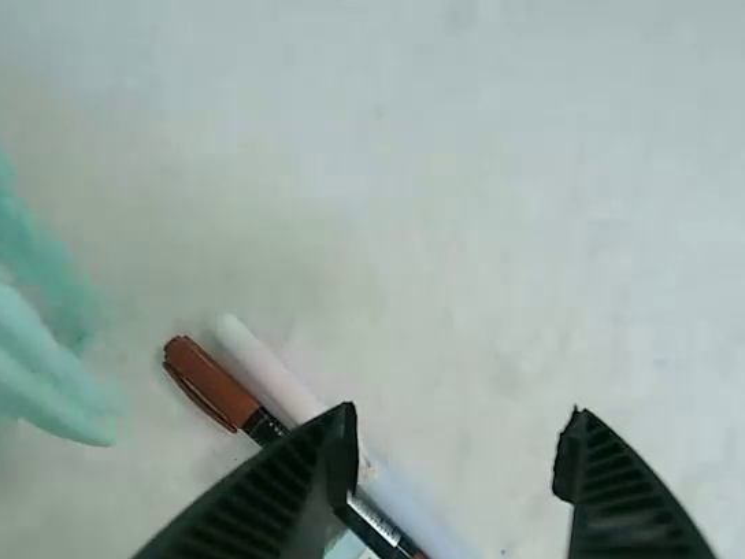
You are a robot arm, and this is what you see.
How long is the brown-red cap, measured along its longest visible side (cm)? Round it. about 4 cm
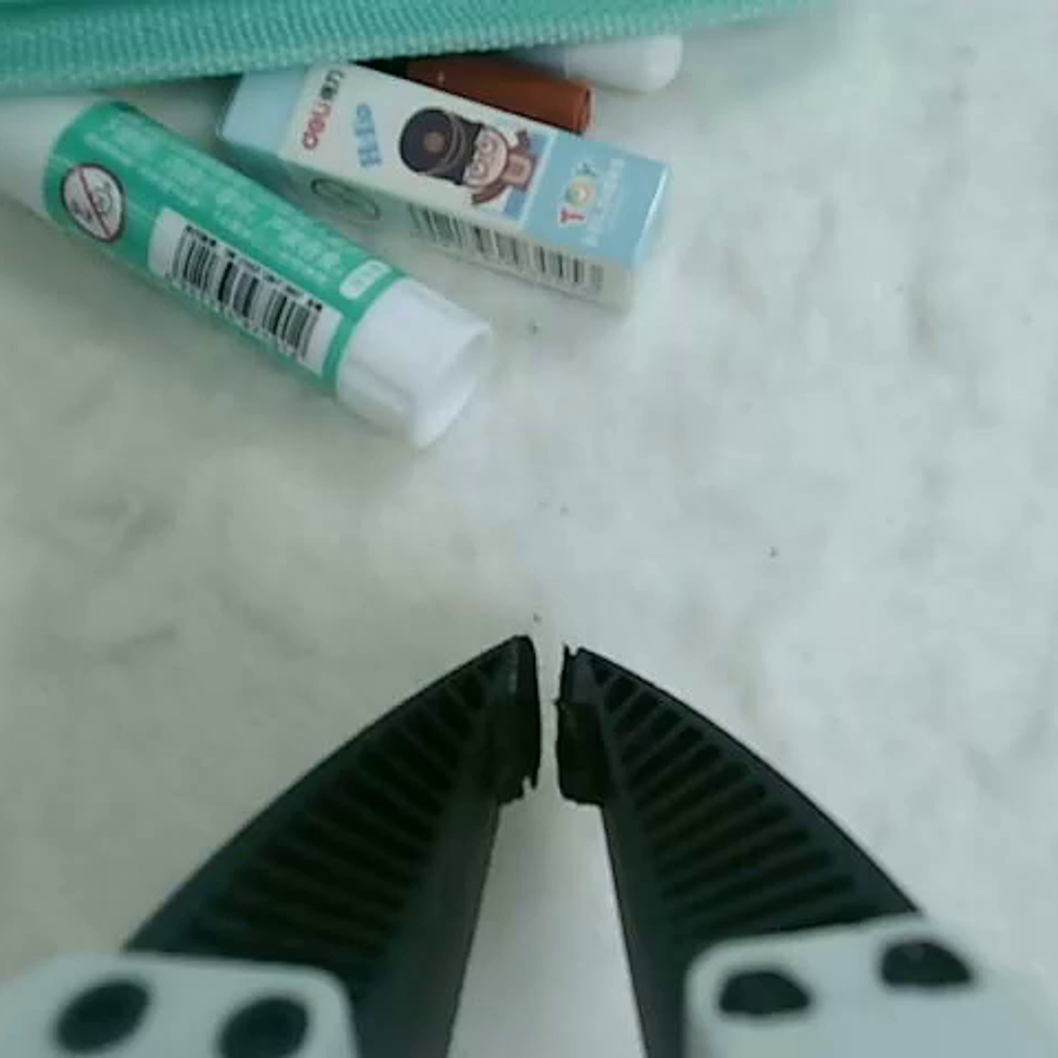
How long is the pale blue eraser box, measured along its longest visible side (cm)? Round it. about 7 cm
